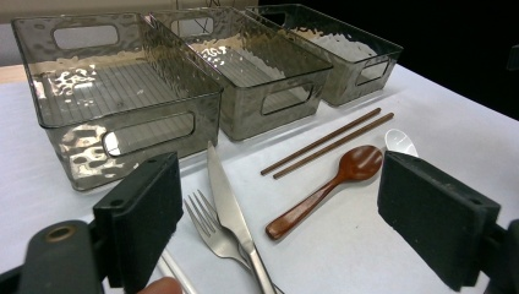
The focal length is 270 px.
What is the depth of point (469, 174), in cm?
34.6
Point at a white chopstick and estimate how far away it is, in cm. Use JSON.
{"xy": [168, 266], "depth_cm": 20.8}
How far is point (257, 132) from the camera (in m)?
0.337
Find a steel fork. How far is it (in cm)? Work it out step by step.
Location: (218, 238)
Endpoints: (189, 198), (236, 262)
Size in pixels = √((236 - 189)² + (262 - 198)²) = 79 px
Physical size ≈ 6.7 cm
Distance = focal length × physical size / size in pixels = 270 × 6.7 / 79 = 22.9 cm
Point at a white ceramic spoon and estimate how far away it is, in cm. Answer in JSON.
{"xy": [399, 143], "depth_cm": 34.9}
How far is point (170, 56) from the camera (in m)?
0.365
